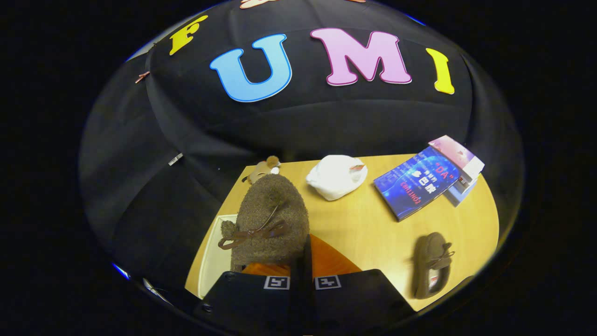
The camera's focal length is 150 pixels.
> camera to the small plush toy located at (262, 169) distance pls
0.591 meters.
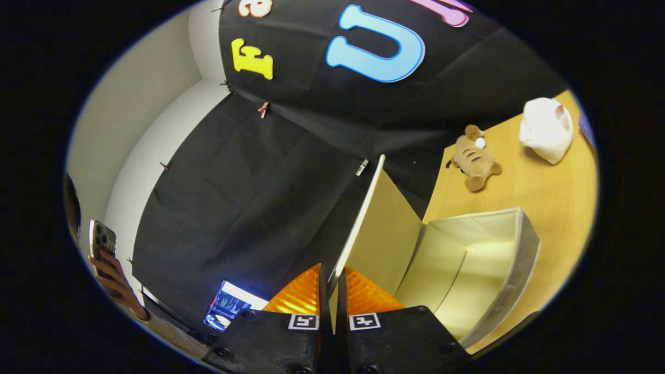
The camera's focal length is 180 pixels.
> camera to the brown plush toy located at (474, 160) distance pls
0.376 meters.
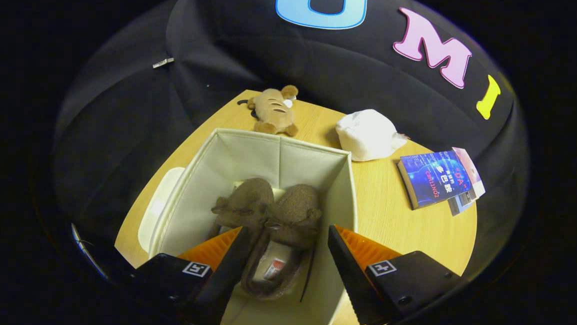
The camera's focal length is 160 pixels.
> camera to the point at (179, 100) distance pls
0.610 meters.
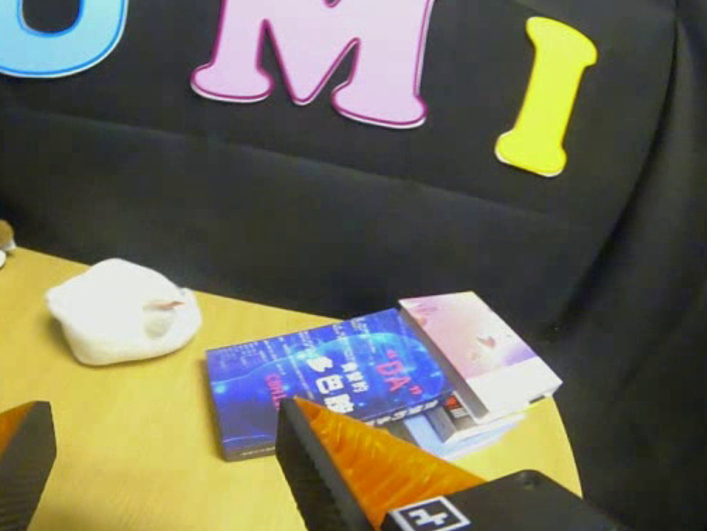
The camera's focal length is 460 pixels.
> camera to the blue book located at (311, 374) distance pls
0.514 meters.
